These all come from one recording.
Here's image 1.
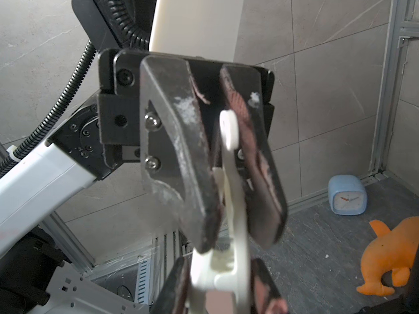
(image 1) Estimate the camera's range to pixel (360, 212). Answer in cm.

61.2

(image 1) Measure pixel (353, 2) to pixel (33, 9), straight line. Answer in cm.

68.0

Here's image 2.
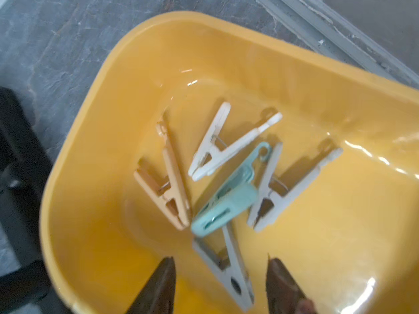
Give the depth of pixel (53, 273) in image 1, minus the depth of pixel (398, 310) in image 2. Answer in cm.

19.3

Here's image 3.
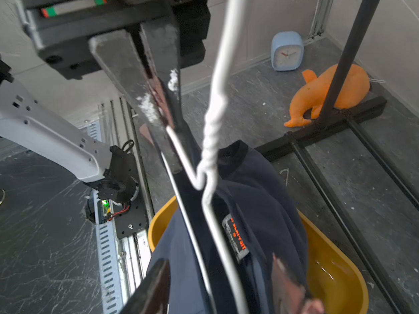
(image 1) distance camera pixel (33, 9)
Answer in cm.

42.1

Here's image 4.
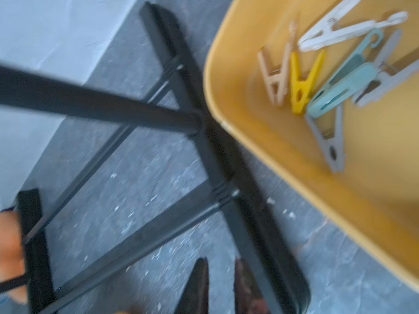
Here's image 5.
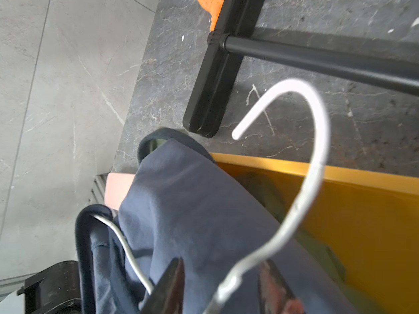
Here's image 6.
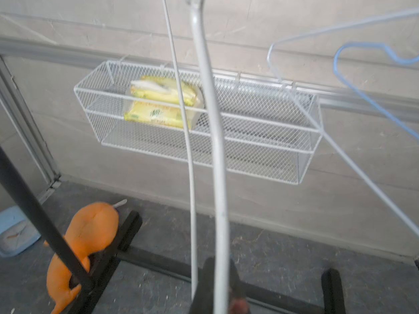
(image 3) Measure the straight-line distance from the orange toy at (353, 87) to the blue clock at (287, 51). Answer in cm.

20.8

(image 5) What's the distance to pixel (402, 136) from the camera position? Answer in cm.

15.8

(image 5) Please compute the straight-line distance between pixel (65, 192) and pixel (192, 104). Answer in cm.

51.1

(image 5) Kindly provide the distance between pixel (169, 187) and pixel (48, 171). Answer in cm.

55.9

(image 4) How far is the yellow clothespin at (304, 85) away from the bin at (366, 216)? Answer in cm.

11.2

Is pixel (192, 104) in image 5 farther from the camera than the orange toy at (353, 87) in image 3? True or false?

false

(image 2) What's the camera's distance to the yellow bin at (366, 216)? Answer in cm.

14.7

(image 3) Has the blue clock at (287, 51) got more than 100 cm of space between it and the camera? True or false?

false

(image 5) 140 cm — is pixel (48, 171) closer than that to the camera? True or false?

true

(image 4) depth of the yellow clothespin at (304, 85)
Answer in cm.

19.7

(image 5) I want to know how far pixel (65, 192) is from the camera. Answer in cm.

62.6

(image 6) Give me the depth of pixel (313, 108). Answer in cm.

40.7

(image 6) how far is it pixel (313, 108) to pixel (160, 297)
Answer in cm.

51.8

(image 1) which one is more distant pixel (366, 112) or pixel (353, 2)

pixel (366, 112)

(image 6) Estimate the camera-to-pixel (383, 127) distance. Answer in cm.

42.1

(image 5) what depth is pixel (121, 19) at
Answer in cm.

52.6

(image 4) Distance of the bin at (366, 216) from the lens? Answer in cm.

15.6

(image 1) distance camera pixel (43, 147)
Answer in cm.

20.3

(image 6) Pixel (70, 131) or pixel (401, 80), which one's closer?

pixel (401, 80)

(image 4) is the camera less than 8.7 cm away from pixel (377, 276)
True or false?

false

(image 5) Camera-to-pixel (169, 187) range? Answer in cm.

15.6

